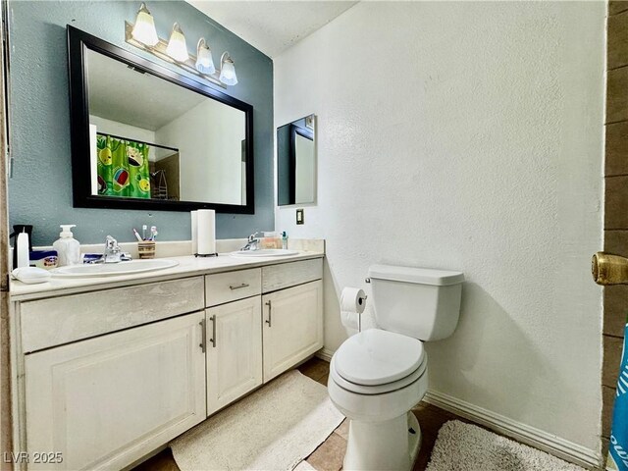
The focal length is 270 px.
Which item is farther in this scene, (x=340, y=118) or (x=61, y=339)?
(x=340, y=118)

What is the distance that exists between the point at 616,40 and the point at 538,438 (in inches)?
61.9

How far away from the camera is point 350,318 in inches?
53.7

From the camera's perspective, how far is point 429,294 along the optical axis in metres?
1.22

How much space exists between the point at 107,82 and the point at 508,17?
193cm

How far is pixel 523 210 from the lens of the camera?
115 centimetres

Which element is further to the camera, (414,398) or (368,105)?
(368,105)

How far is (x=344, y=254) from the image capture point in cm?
174

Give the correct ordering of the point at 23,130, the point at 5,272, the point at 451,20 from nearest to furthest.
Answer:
the point at 5,272
the point at 23,130
the point at 451,20

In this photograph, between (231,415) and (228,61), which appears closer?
(231,415)

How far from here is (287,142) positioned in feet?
6.75

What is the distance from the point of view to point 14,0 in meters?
1.11

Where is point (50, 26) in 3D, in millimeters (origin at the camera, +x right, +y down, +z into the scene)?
(-1181, -935, 1189)

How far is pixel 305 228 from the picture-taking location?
196cm

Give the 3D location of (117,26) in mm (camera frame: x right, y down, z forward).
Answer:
(-1018, -1084, 1373)

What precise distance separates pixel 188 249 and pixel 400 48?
171 cm

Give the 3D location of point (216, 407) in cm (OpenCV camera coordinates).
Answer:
(-45, 79, 122)

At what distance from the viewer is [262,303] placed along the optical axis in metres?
1.45

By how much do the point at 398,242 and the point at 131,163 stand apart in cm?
153

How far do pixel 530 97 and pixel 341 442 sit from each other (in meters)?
1.70

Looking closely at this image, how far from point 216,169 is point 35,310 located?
1.24m

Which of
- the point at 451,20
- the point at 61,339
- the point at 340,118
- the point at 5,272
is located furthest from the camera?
the point at 340,118

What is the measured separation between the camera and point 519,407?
117 cm
